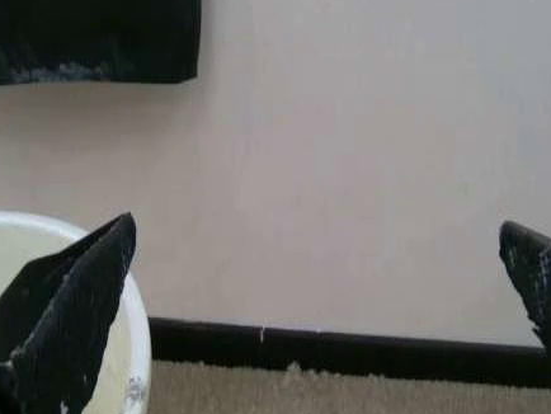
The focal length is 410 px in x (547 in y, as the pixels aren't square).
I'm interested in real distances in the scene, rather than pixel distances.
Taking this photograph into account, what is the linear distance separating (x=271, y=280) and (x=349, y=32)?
243mm

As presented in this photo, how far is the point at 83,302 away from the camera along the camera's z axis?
0.275 ft

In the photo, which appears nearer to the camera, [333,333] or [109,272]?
[109,272]

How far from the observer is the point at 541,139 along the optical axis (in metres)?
0.464

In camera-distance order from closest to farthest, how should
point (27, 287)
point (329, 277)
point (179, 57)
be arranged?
point (27, 287)
point (179, 57)
point (329, 277)

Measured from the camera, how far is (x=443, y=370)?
553 mm

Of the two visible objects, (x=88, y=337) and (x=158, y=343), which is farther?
(x=158, y=343)

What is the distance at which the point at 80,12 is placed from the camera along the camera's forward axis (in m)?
0.379

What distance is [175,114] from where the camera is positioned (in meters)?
0.459

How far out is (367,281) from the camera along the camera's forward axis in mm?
529

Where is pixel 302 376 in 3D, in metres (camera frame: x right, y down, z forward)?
(0.037, 0.171, 0.549)

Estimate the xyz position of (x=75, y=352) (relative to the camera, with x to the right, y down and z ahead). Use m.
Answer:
(-0.040, 0.022, 0.080)

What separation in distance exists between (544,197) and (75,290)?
1.783ft

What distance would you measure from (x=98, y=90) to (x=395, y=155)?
0.337 meters

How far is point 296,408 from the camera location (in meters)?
0.517

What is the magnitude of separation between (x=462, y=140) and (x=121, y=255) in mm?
445

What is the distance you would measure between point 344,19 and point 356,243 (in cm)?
20.0

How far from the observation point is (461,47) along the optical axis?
0.431 m

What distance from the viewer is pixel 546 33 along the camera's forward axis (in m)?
0.426

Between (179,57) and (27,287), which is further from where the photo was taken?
(179,57)

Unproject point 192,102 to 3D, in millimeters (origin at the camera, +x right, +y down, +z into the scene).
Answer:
(-91, -86, 453)

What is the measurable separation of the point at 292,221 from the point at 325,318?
4.61 inches

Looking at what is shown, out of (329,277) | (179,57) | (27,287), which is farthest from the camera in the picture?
(329,277)
